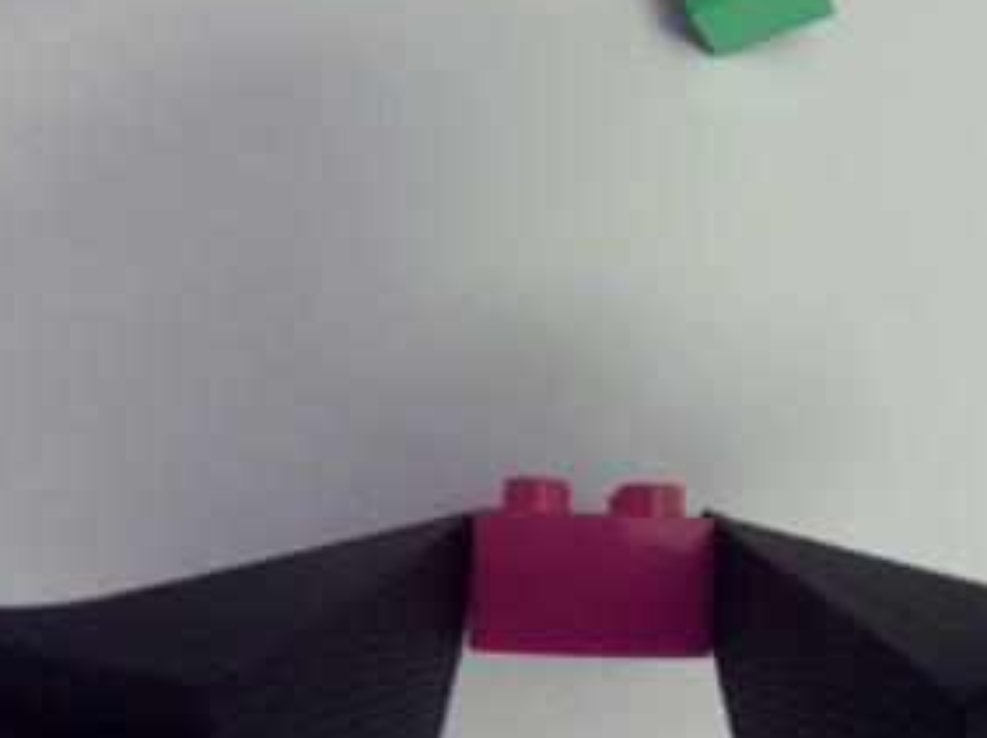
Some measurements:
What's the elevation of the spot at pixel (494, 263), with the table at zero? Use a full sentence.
The spot at pixel (494, 263) is 0.0 cm above the table.
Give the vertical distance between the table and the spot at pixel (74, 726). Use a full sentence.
Relative to the table, the height of the spot at pixel (74, 726) is 10.9 cm.
